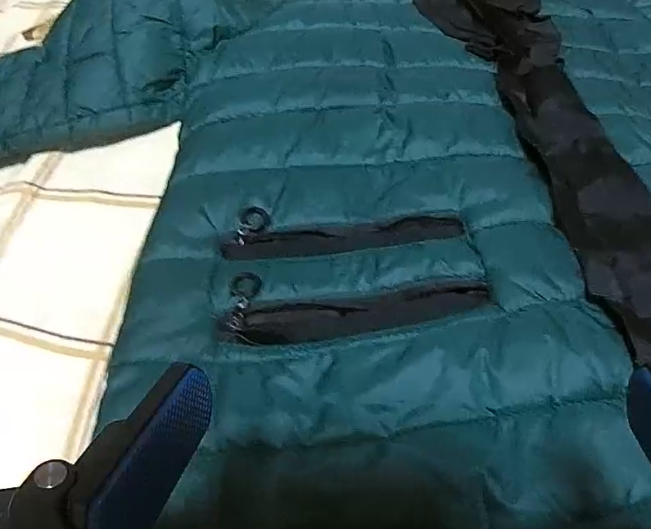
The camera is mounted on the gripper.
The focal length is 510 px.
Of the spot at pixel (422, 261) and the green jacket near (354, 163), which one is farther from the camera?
the green jacket near (354, 163)
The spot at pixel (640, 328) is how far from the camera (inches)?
6.8 in
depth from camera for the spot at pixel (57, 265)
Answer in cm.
25.9 cm
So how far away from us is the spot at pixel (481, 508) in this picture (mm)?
140 mm
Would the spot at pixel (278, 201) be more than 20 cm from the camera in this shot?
yep
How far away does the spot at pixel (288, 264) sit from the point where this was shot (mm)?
220 mm
